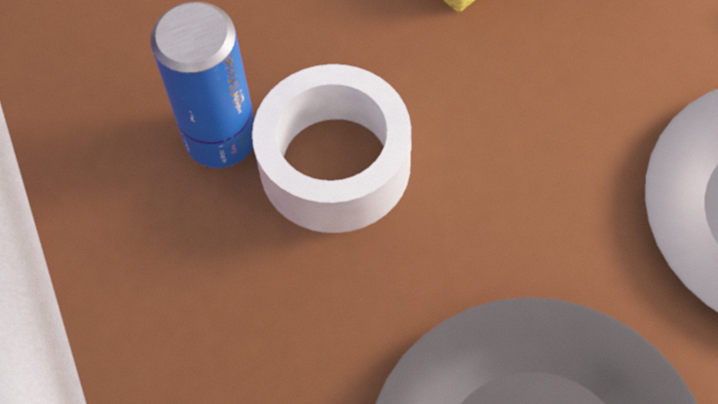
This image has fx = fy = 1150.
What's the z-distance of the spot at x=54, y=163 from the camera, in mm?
837 mm.

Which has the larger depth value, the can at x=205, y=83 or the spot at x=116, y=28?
The spot at x=116, y=28.

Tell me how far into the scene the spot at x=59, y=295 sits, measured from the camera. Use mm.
791 mm.

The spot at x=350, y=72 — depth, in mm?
807 mm.

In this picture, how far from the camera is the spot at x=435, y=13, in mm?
885 mm.

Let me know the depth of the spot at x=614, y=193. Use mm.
813 mm.

